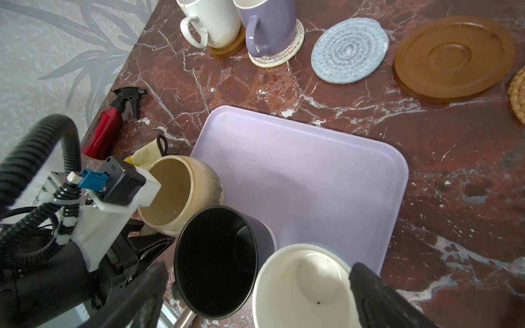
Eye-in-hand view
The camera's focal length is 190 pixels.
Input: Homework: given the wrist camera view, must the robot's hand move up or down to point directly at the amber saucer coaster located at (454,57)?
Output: up
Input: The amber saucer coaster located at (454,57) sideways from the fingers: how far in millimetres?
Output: 245 right
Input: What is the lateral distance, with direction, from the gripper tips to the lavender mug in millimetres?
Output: 23 right
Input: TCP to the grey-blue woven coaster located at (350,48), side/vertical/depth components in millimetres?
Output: 148 right, 109 up, 260 forward
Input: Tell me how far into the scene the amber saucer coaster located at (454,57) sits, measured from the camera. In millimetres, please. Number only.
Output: 225
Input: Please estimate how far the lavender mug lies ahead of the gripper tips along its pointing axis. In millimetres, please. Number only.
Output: 267
